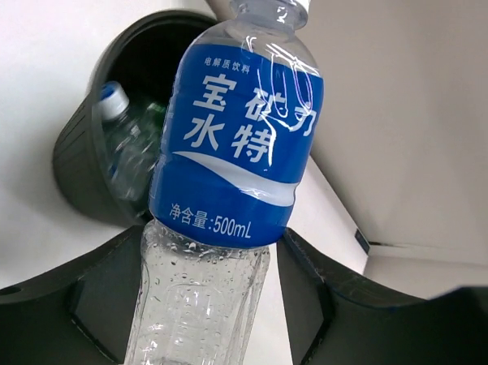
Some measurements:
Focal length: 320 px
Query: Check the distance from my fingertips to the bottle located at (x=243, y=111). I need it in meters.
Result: Approx. 0.062 meters
